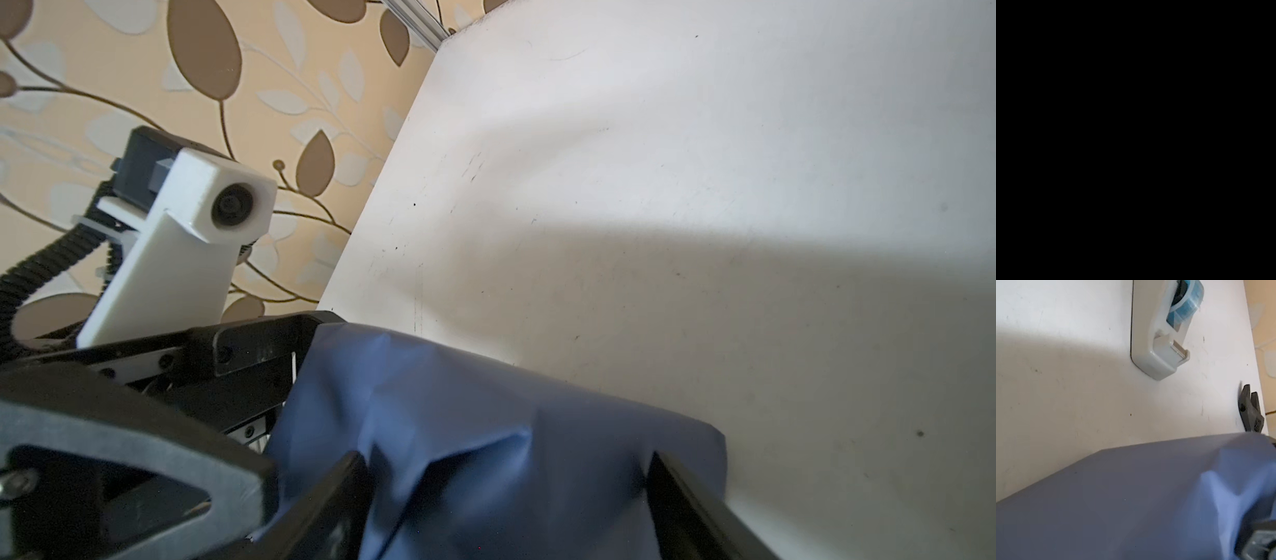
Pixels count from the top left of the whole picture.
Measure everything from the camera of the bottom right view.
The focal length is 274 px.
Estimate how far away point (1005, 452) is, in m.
0.176
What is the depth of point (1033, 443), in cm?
19.1
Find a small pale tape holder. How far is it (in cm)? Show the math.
Location: (1160, 316)
Edges: (1132, 310), (1194, 314)
Apparent size = sqrt((1194 - 1132)^2 + (314 - 310)^2) = 62 px
True size: about 6.4 cm
Depth = focal length * true size / apparent size = 274 * 6.4 / 62 = 28.3 cm
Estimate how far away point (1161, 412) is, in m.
0.311
